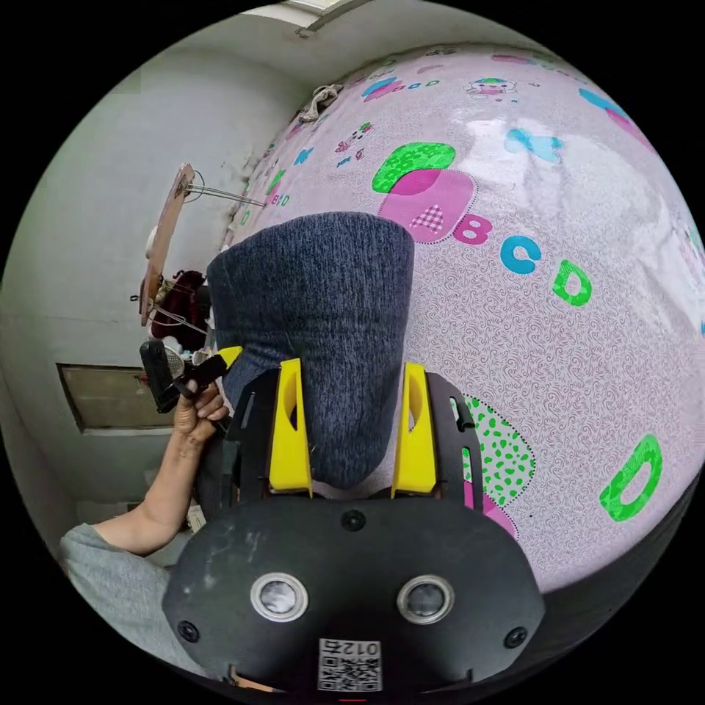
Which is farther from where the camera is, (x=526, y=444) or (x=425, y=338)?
(x=425, y=338)

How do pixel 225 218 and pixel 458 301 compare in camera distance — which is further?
pixel 225 218

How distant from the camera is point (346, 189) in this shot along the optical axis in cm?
43.1

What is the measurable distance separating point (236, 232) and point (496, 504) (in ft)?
5.84

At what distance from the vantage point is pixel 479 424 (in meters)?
0.23

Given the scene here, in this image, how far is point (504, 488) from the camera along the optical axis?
0.638 ft

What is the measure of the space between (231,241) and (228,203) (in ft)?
1.83

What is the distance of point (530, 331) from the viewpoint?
0.641ft

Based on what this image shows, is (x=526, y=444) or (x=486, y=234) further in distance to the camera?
(x=486, y=234)

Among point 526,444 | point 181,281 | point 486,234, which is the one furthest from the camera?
point 181,281

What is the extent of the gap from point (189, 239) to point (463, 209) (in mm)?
2087

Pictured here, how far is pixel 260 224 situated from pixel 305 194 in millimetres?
401

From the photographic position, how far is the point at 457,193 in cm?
25.2

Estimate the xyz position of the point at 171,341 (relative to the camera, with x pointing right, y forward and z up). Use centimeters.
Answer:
(-122.0, 104.3, 11.5)

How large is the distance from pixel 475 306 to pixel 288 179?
39.34 inches

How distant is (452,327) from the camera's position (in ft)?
0.86

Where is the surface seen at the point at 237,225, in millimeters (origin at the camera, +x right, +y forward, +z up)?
(-876, 1202, 997)

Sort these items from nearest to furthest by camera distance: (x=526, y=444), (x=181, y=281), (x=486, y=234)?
(x=526, y=444)
(x=486, y=234)
(x=181, y=281)

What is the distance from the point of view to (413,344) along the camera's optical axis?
301 millimetres

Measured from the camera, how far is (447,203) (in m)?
0.27

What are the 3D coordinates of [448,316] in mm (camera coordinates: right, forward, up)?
(132, 268, 58)

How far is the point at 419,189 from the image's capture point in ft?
0.98

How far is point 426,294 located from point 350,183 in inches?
15.84
